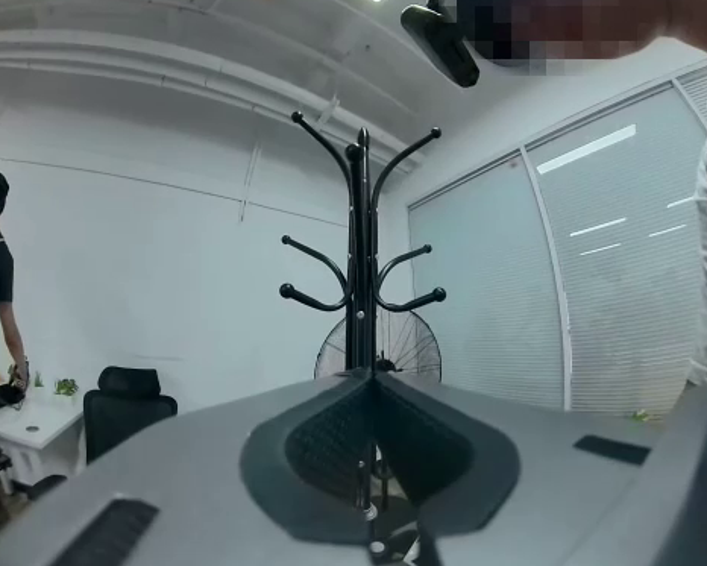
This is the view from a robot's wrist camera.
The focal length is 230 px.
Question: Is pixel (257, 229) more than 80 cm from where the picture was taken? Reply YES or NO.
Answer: YES.

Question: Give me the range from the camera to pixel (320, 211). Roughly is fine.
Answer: 72 in.

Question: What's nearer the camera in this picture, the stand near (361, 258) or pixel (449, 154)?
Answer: The stand near (361, 258).

